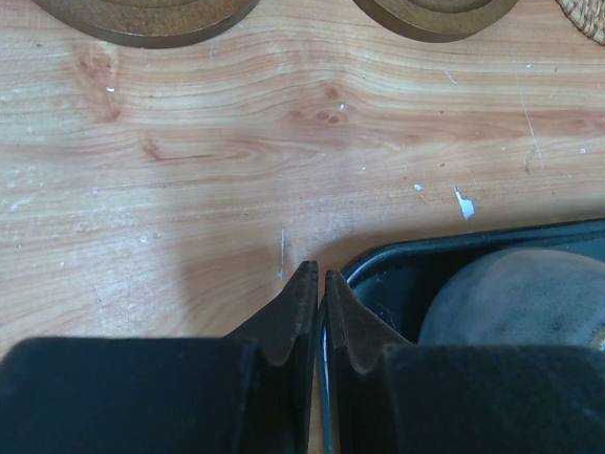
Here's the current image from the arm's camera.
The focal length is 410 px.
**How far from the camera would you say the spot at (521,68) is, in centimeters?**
20.1

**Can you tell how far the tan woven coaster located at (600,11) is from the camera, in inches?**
8.1

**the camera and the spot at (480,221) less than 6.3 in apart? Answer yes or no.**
no

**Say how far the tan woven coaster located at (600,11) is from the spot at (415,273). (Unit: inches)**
6.7

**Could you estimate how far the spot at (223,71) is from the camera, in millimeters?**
165

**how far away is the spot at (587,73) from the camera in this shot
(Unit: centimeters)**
21.1

